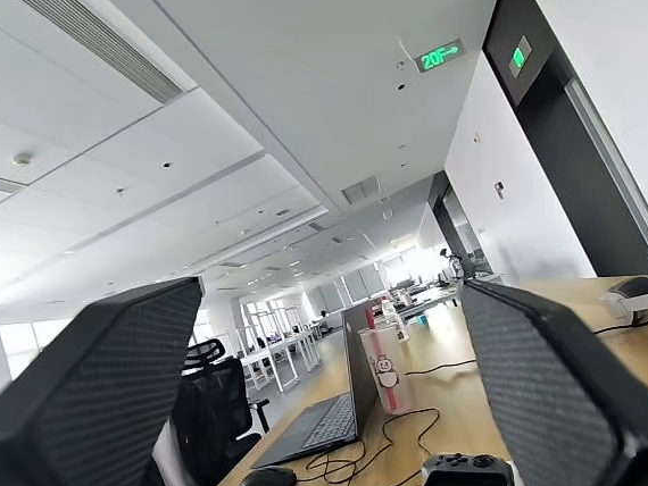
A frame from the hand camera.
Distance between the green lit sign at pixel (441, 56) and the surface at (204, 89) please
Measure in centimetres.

156 cm

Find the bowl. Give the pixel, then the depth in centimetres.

I can't spot any bowl.

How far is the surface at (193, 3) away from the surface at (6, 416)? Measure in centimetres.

209 cm

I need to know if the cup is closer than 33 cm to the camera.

no

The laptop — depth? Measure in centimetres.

75 cm

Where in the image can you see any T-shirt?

This photo doesn't show any T-shirt.

